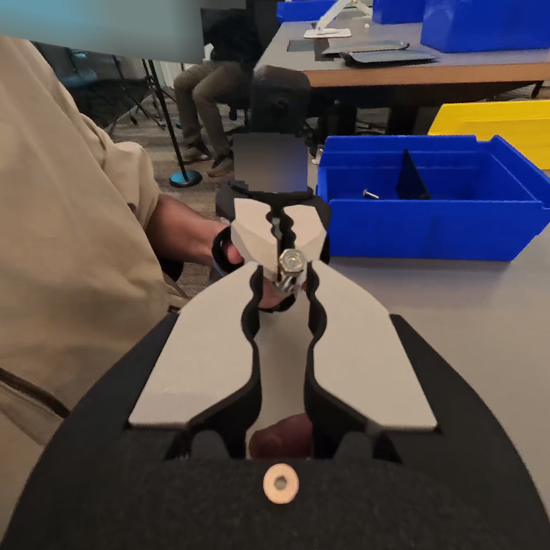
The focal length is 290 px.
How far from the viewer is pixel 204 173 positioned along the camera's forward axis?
2346 mm

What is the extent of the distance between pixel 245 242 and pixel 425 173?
474 millimetres

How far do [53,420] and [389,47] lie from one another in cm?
92.8

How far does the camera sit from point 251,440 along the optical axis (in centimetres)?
25.6

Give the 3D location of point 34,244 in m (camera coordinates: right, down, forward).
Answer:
(-0.201, -0.025, 0.248)

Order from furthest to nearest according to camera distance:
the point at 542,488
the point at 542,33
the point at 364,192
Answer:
the point at 542,33 > the point at 364,192 > the point at 542,488

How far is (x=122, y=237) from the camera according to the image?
0.332 meters

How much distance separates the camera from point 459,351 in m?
0.306

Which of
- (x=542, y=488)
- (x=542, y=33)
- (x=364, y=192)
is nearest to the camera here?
(x=542, y=488)

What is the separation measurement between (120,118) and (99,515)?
423.4cm

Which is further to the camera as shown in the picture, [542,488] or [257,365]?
[542,488]

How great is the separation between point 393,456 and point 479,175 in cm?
59.8

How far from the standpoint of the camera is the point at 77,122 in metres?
0.322

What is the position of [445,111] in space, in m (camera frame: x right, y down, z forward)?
(0.356, -0.336, 0.595)

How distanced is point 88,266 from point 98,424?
274mm

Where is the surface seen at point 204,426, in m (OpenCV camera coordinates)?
(-0.016, 0.034, 0.063)

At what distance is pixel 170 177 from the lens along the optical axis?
7.605 feet

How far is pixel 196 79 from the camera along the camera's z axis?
2.182 metres

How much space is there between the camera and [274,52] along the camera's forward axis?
33.51 inches

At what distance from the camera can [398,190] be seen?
52.8 centimetres

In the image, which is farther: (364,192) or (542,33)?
(542,33)

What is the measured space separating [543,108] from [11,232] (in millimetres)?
895

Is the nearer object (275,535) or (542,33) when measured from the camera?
(275,535)
